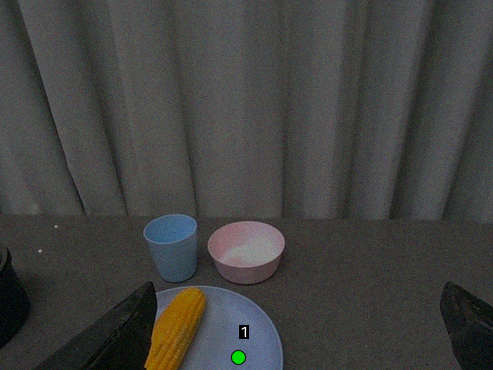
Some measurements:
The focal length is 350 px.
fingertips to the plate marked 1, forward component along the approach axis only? approx. 7.5 inches
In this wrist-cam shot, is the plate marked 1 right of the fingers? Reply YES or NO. NO
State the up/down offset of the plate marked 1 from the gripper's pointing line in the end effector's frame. 11.1 inches down
